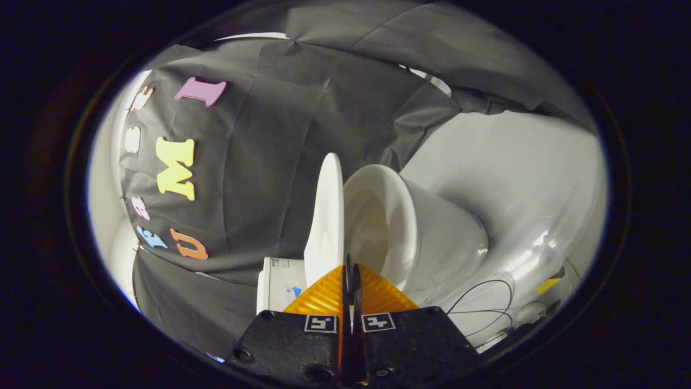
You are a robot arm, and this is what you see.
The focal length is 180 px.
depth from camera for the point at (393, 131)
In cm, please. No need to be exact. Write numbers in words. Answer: Ninety-one centimetres
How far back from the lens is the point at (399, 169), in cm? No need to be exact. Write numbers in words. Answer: One hundred three centimetres
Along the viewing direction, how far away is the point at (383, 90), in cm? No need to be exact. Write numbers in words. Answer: Seventy-one centimetres
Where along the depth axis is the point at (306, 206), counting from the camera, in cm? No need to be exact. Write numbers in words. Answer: One hundred six centimetres
